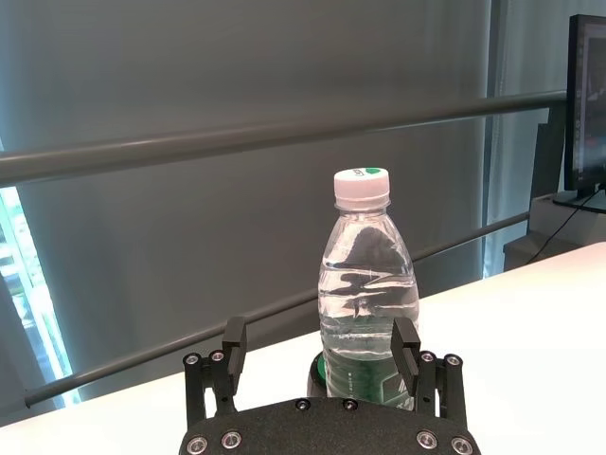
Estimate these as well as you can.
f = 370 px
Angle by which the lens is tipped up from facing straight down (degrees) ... 73
